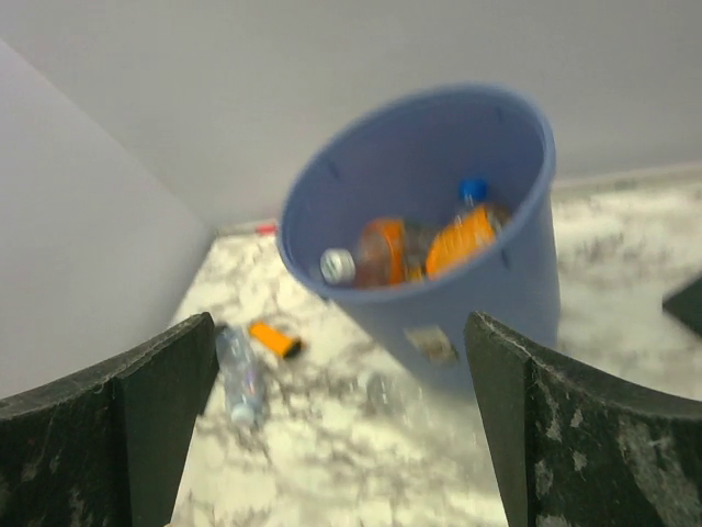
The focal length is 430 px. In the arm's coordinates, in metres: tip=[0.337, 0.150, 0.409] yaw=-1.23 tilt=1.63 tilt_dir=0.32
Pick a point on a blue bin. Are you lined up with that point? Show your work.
Blue bin: pixel (400, 161)
Going straight down, the gripper lands: below the image
Error right in the image ≈ -0.011 m
Error up in the image ≈ 0.325 m
Image right, in the arm's axes = (cos(yaw), sin(yaw)) = (cos(-1.23), sin(-1.23)) = (0.334, -0.942)
Image up, in the arm's axes = (-sin(yaw), cos(yaw)) = (0.942, 0.334)
Move = error right × image right + error up × image up = -0.011 × (0.334, -0.942) + 0.325 × (0.942, 0.334) = (0.302, 0.119) m
Goal = tip + move = (0.337, 0.150) + (0.302, 0.119) = (0.639, 0.269) m
Distance to move = √(0.302² + 0.119²) = 0.325 m
Lined up (within 0.02 m)? 0.325 ≥ 0.02, so no
